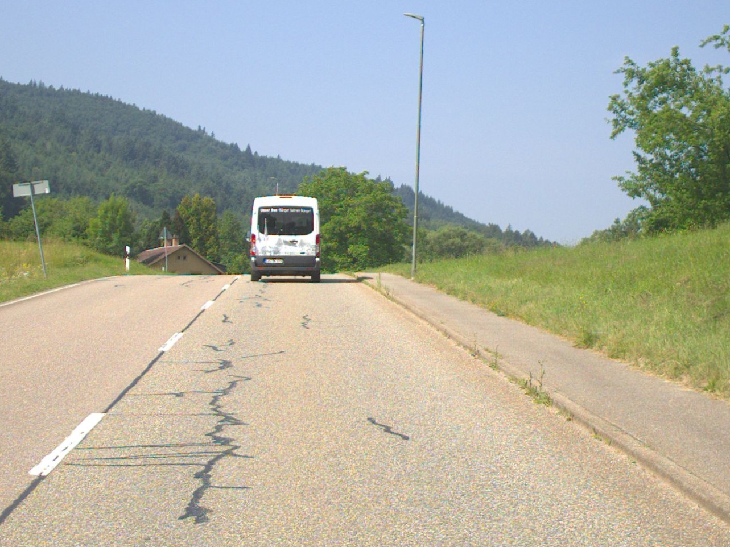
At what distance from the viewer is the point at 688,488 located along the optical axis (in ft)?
37.2

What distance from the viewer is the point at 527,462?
12.9 metres

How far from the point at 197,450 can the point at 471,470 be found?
2168 mm

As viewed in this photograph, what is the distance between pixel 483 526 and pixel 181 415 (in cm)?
622

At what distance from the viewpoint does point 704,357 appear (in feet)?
62.4

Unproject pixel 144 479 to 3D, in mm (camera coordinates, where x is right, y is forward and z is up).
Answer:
(-1380, 12173, -1280)

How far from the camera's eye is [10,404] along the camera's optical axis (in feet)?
56.1

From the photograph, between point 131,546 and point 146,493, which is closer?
point 131,546

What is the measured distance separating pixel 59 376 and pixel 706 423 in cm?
779

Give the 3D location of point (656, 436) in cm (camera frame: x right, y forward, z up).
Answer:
(204, 1369, -113)

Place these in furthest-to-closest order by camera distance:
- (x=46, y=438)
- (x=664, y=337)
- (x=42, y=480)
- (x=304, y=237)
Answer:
(x=304, y=237), (x=664, y=337), (x=46, y=438), (x=42, y=480)

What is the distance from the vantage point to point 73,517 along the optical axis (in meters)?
10.6

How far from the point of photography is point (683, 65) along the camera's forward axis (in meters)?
53.7

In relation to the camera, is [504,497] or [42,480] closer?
[504,497]

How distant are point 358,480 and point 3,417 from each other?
193 inches

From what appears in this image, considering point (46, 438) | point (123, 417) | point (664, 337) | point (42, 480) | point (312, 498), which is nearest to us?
point (312, 498)

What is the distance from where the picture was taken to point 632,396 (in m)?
17.1

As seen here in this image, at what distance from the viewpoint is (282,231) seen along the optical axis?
5463cm

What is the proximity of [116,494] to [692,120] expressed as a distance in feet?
141

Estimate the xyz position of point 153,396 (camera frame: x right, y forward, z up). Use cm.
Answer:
(-195, 1793, -112)

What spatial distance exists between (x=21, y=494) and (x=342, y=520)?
7.14 ft

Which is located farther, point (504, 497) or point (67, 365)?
point (67, 365)

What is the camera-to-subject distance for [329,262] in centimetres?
5452
